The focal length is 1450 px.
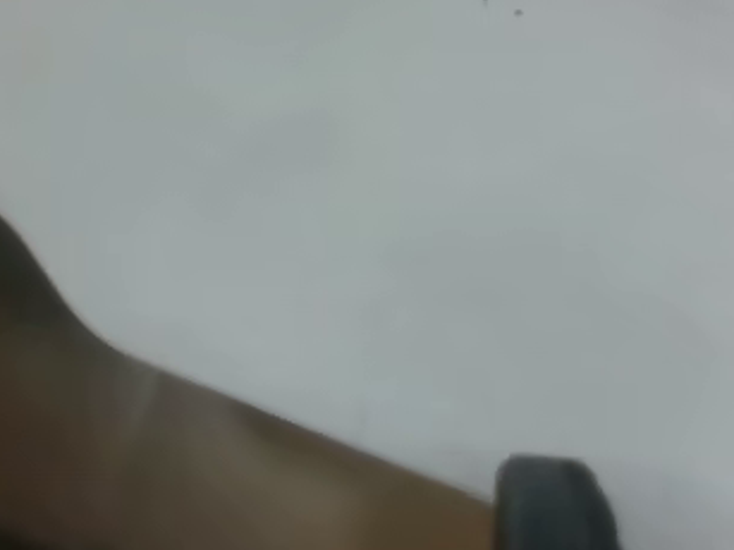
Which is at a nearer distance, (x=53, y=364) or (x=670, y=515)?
(x=670, y=515)

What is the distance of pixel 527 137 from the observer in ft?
1.324

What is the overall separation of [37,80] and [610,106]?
0.523 ft

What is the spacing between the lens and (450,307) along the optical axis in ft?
1.308

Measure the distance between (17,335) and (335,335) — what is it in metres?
0.712

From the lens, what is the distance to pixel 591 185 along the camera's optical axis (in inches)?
15.87

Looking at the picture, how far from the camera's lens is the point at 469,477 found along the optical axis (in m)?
0.395

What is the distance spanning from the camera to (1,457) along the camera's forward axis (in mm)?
1057

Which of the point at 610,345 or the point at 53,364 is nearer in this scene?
the point at 610,345

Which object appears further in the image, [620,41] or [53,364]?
[53,364]

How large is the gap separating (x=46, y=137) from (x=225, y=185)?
0.052 meters

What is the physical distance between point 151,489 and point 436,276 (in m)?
0.687

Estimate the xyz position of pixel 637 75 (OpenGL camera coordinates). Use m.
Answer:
(0.074, 0.055, -0.406)

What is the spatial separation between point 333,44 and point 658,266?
10.8 cm

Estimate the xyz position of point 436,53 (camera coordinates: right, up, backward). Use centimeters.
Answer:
(1.9, 6.2, -40.4)

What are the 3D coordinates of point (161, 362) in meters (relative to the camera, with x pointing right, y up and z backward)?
(-0.056, -0.024, -0.394)

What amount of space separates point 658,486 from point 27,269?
18.9 cm

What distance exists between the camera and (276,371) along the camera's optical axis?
1.294ft

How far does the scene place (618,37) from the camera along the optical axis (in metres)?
0.407

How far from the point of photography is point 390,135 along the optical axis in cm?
40.2

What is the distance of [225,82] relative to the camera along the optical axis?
1.317 ft
